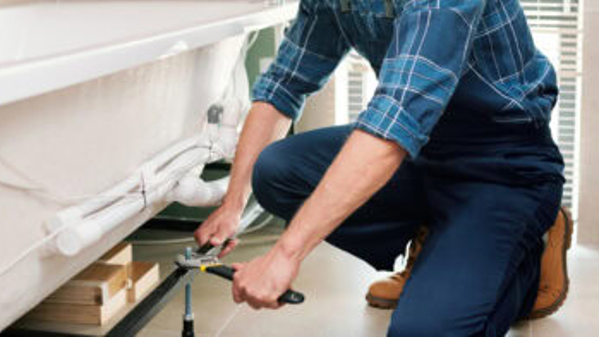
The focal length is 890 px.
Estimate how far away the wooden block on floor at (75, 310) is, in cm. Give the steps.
Endpoints: (23, 318), (127, 301)
Real size ≈ 21.8 cm
Apparent size = √((127 − 23)² + (318 − 301)²) = 105 px
Distance = focal length × real size / apparent size = 890 × 21.8 / 105 = 184.8 cm
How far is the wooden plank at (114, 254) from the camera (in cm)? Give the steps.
Endpoints: (99, 259), (132, 259)
Real size ≈ 7.2 cm
Apparent size = 132 − 99 = 33 px
Distance = focal length × real size / apparent size = 890 × 7.2 / 33 = 194.2 cm
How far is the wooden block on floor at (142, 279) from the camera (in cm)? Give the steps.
Endpoints: (137, 261), (137, 302)
Real size ≈ 9.4 cm
Apparent size = 302 − 261 = 41 px
Distance = focal length × real size / apparent size = 890 × 9.4 / 41 = 204.0 cm
